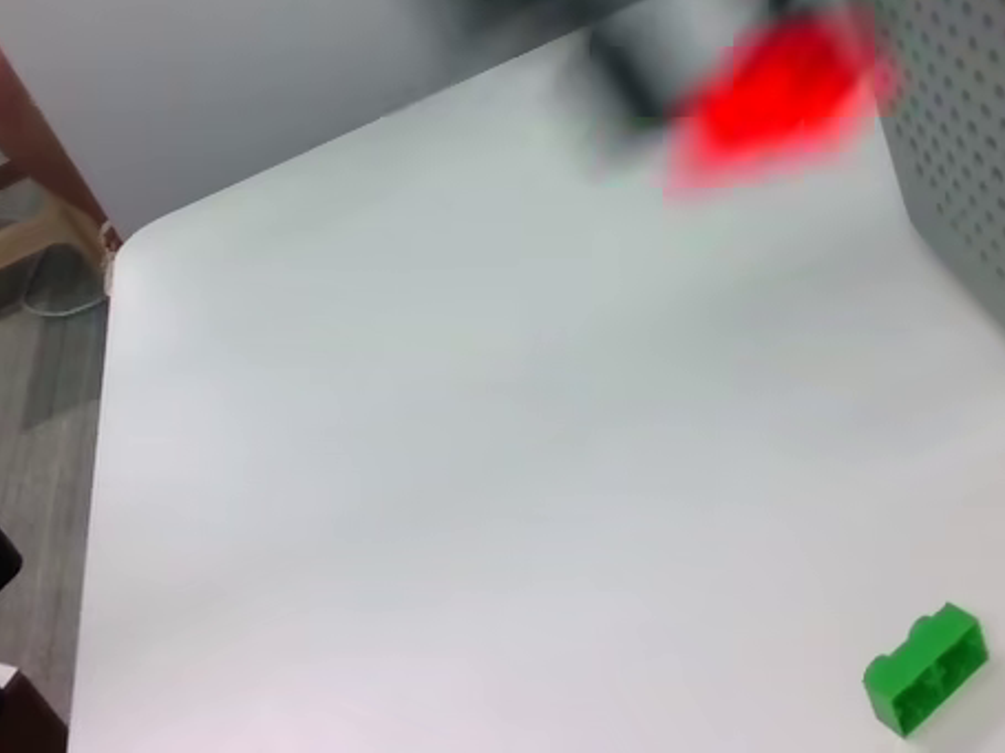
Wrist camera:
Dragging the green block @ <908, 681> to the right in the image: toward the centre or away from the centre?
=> away from the centre
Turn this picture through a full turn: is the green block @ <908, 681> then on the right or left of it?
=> right
